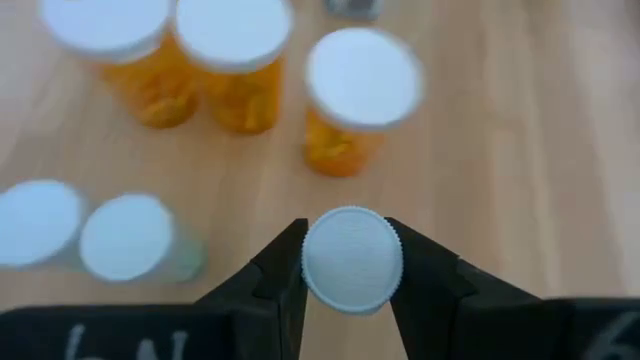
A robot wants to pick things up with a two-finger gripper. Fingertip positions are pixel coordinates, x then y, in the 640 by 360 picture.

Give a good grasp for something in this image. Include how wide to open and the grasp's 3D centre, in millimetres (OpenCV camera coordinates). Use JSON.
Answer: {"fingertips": [[281, 124], [417, 130]], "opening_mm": 62, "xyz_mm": [15, -24, 146]}

